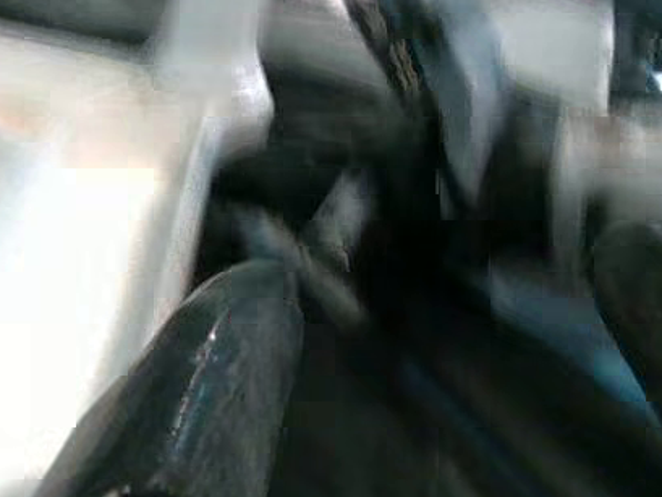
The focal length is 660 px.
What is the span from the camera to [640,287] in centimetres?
8.8

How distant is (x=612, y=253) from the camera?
9.7 centimetres

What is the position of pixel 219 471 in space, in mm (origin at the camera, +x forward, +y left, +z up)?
(66, 10, -21)

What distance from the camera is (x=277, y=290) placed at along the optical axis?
0.301 feet

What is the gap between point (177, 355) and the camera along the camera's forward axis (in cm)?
7.1

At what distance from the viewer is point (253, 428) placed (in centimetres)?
7.4

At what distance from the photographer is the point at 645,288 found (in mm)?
87

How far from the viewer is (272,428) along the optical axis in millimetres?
83

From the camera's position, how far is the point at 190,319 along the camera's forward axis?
79mm

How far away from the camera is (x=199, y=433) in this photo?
6.5 cm

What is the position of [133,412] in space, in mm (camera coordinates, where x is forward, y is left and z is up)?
(65, 18, -15)

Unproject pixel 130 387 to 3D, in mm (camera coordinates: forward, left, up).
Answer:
(69, 20, -14)
